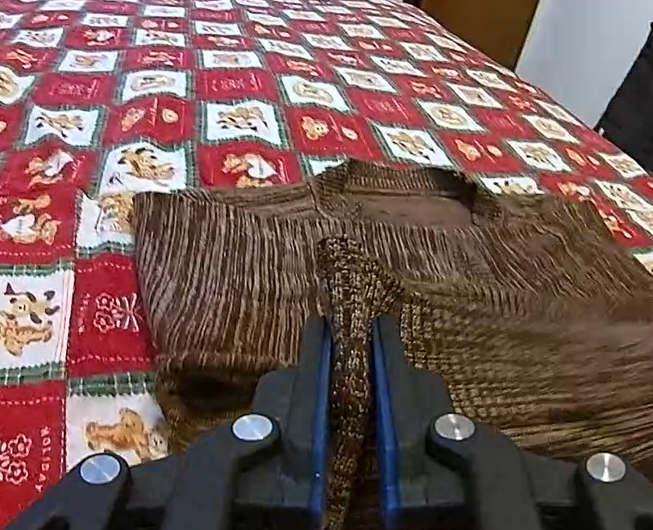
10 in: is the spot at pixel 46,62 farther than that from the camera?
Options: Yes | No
Yes
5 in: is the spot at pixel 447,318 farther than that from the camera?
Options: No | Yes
Yes
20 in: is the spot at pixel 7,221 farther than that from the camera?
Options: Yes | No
No
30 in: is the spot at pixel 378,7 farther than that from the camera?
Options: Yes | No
Yes
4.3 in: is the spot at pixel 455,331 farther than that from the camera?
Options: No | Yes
Yes
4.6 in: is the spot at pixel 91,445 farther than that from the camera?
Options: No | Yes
Yes
